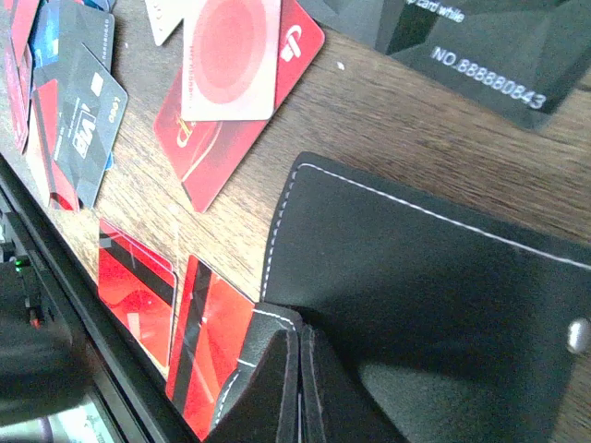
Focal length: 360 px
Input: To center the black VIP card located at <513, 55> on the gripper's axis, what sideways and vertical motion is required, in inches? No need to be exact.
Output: 2 in right / 3 in up
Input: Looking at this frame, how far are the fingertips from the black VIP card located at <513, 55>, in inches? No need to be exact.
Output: 3 in
